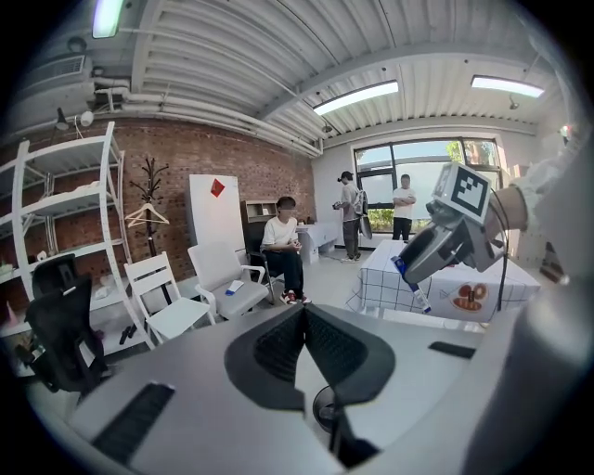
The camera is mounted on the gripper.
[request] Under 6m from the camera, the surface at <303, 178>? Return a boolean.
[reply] true
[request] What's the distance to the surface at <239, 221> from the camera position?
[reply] approximately 1.52m
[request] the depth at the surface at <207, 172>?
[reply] approximately 1.68m
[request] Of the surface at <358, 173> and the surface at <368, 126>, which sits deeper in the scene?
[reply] the surface at <358, 173>
